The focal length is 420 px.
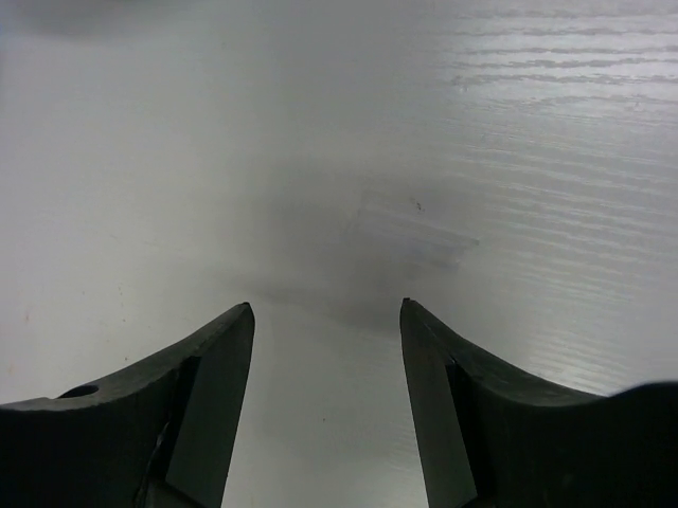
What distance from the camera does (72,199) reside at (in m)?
0.192

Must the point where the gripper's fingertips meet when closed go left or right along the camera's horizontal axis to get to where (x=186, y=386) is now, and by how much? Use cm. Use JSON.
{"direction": "left", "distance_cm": 2.7}

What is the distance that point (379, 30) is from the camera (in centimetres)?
14.1

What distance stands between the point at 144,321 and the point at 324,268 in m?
0.096

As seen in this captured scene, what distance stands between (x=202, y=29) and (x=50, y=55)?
75 mm

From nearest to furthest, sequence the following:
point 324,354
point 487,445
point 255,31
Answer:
1. point 487,445
2. point 255,31
3. point 324,354

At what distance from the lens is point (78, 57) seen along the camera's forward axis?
17.4 cm

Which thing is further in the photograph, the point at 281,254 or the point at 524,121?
the point at 281,254

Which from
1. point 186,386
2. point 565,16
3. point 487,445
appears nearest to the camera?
point 487,445

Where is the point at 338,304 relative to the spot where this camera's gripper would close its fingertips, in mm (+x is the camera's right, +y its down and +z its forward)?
(4, 0, 21)

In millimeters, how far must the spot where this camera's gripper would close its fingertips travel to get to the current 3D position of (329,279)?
21

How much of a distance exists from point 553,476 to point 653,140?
123 millimetres

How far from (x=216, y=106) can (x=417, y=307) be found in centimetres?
10.9

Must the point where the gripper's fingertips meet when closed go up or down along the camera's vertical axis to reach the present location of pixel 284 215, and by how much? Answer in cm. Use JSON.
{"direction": "up", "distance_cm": 3.6}

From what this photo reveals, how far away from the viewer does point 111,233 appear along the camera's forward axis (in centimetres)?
19.1

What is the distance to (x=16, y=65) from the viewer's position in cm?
18.3

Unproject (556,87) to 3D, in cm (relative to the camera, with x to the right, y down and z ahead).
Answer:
(6.9, -5.4, 13.2)

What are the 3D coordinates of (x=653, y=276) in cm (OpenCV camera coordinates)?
(10.4, 0.7, 13.7)

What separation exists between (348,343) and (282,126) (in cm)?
9.0

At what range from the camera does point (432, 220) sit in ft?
0.498

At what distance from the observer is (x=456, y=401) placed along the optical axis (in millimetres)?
80

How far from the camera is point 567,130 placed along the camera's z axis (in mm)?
134

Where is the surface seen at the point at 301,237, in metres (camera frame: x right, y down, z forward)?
(-0.016, -0.008, 0.167)

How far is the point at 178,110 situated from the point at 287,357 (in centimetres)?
11.2

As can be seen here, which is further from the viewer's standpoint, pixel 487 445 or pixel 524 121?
pixel 524 121

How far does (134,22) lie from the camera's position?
16.4cm

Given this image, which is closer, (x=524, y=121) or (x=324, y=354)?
(x=524, y=121)
